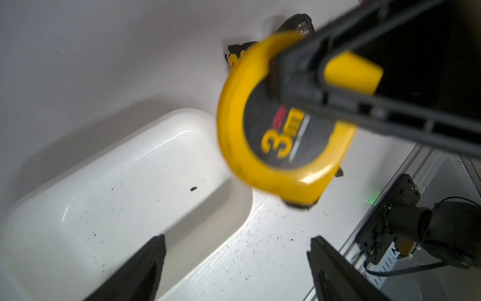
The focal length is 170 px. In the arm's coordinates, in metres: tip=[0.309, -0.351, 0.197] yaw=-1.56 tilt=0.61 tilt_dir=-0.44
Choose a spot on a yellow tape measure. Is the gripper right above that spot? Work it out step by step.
Yellow tape measure: at (281, 145)
Going straight down, the gripper lands at: (204, 190)
Error right in the image ≈ 0.008 m
Error up in the image ≈ 0.049 m
Image right, in the arm's axes = (cos(yaw), sin(yaw)) = (cos(-1.56), sin(-1.56)) = (0.011, -1.000)
Image up, in the arm's axes = (-sin(yaw), cos(yaw)) = (1.000, 0.011)
Move = error right * image right + error up * image up = 0.008 * (0.011, -1.000) + 0.049 * (1.000, 0.011) = (0.049, -0.007) m
New position = tip + move = (0.309, -0.351) + (0.049, -0.007) = (0.358, -0.358) m
Distance to move = sqrt(0.049^2 + (-0.007)^2) = 0.049 m
Lined up (within 0.02 m)? 0.049 >= 0.02, so no
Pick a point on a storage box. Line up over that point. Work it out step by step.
Storage box: at (182, 115)
Going straight down, the gripper lands at: (204, 190)
Error right in the image ≈ -0.034 m
Error up in the image ≈ 0.095 m
Image right, in the arm's axes = (cos(yaw), sin(yaw)) = (cos(-1.56), sin(-1.56)) = (0.011, -1.000)
Image up, in the arm's axes = (-sin(yaw), cos(yaw)) = (1.000, 0.011)
Move = error right * image right + error up * image up = -0.034 * (0.011, -1.000) + 0.095 * (1.000, 0.011) = (0.095, 0.035) m
New position = tip + move = (0.309, -0.351) + (0.095, 0.035) = (0.404, -0.316) m
Distance to move = sqrt(0.095^2 + 0.035^2) = 0.101 m
Lined up already (within 0.02 m)? 0.101 >= 0.02, so no
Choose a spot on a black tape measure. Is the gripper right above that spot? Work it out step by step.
Black tape measure: at (299, 23)
Going straight down, the gripper lands at: (204, 190)
Error right in the image ≈ 0.151 m
Error up in the image ≈ 0.258 m
Image right, in the arm's axes = (cos(yaw), sin(yaw)) = (cos(-1.56), sin(-1.56)) = (0.011, -1.000)
Image up, in the arm's axes = (-sin(yaw), cos(yaw)) = (1.000, 0.011)
Move = error right * image right + error up * image up = 0.151 * (0.011, -1.000) + 0.258 * (1.000, 0.011) = (0.260, -0.148) m
New position = tip + move = (0.309, -0.351) + (0.260, -0.148) = (0.569, -0.499) m
Distance to move = sqrt(0.260^2 + (-0.148)^2) = 0.299 m
Lined up (within 0.02 m)? 0.299 >= 0.02, so no
